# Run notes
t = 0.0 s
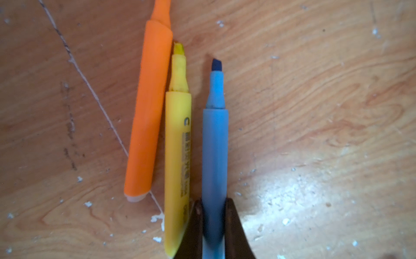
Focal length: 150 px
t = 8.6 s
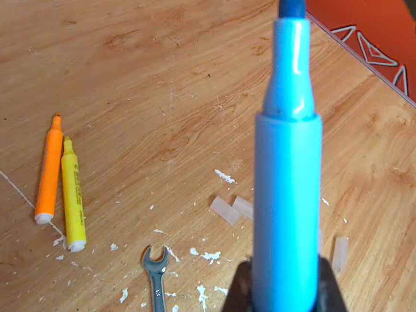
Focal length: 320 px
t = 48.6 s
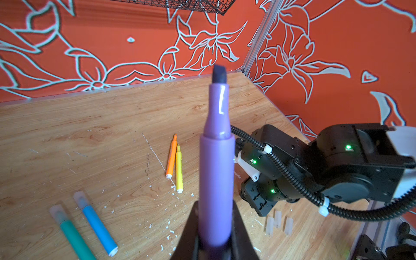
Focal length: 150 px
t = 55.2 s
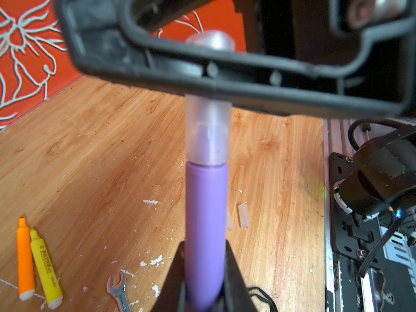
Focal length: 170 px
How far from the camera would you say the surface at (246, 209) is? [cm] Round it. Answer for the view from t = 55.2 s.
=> 31
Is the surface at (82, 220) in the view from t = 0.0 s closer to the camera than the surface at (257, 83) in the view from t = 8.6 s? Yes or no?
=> yes
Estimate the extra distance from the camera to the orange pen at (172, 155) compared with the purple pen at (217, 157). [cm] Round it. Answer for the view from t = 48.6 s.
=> 33
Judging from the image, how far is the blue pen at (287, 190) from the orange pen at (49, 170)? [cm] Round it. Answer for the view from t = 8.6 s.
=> 37
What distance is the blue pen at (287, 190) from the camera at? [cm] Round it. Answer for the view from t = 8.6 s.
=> 7
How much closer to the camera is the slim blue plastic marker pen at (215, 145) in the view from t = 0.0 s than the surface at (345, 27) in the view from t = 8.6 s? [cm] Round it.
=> 58
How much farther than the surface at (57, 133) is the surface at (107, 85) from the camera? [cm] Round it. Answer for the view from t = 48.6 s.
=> 14
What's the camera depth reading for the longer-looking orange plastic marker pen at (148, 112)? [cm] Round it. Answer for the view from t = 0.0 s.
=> 8
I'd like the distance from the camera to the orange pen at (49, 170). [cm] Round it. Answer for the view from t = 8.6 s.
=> 40
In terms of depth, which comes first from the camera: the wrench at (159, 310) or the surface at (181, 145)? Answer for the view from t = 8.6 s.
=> wrench at (159, 310)
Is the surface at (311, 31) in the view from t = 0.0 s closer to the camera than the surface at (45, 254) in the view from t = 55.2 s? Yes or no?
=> yes
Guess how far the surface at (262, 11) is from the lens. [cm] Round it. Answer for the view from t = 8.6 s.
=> 61
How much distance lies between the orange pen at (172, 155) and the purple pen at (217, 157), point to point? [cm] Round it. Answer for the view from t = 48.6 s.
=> 36
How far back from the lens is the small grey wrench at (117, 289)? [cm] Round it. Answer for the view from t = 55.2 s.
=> 24
